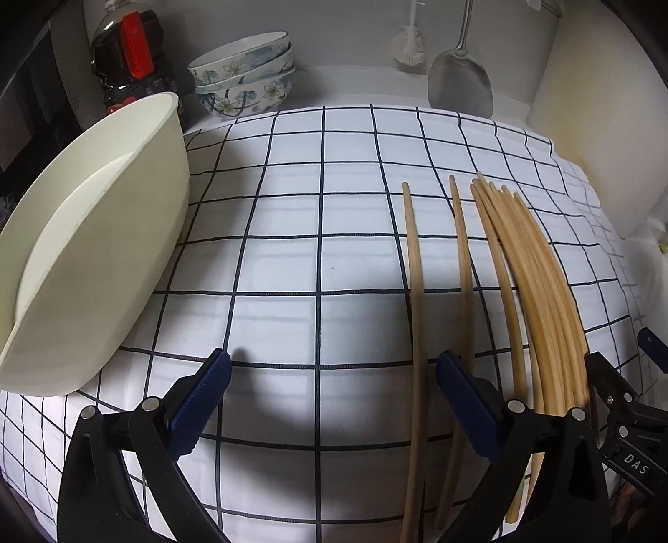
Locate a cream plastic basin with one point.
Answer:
(96, 251)

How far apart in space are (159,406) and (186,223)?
0.140m

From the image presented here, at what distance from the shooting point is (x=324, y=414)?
104mm

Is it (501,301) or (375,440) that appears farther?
(501,301)

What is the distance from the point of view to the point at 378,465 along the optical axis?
0.091m

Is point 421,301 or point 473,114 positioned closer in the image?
point 421,301

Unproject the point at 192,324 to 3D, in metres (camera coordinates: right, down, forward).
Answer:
(-0.078, 0.025, 0.124)

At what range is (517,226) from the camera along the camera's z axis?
0.515ft

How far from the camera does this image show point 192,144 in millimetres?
207

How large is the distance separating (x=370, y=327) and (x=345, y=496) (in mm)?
84

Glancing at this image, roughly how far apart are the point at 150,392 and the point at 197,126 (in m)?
0.317

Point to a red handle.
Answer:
[130,54]

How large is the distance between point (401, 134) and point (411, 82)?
170 millimetres

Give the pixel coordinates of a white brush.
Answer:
(409,42)

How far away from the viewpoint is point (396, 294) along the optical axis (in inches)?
5.25

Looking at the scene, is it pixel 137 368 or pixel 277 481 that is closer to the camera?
pixel 277 481

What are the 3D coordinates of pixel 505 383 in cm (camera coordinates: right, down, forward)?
(9.1, 5.5, 10.6)

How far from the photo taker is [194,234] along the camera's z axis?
0.514ft

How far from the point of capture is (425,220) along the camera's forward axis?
16.1 centimetres

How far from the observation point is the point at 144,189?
0.091 meters
